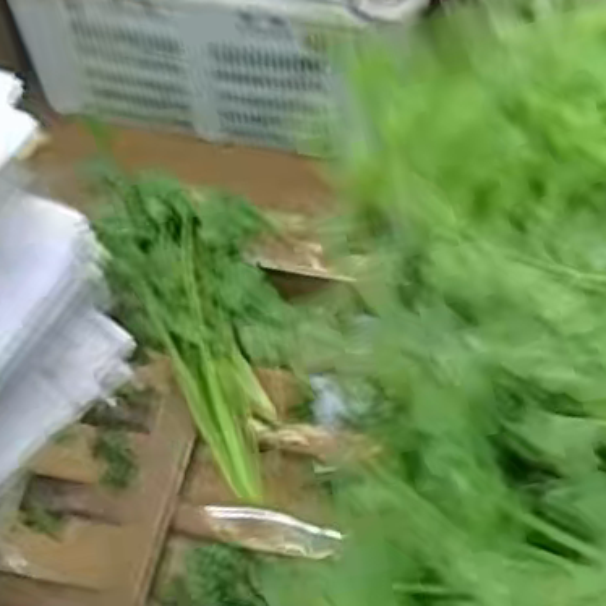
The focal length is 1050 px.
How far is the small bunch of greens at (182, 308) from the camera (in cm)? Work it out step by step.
Edges: (177, 181), (237, 497)
Actual span ≈ 19.1 cm
Span in pixels = √((237 − 177)² + (497 − 181)²) = 322 px
Depth = focal length × actual span ÷ span in pixels = 1050 × 19.1 ÷ 322 = 62.3 cm
